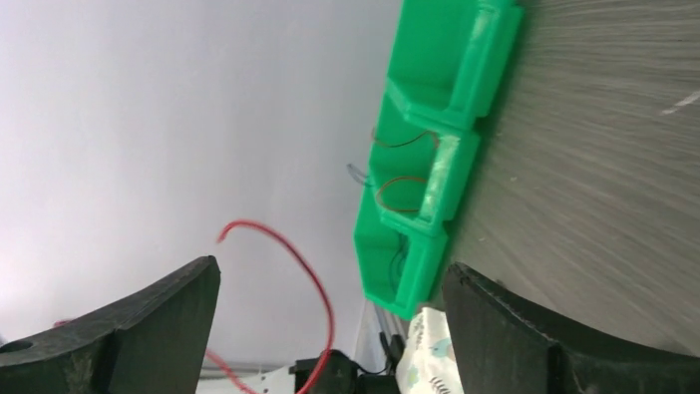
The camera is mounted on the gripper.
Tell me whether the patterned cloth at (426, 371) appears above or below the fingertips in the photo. below
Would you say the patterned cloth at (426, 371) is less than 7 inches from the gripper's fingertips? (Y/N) N
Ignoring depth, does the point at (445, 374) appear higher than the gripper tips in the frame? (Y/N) N
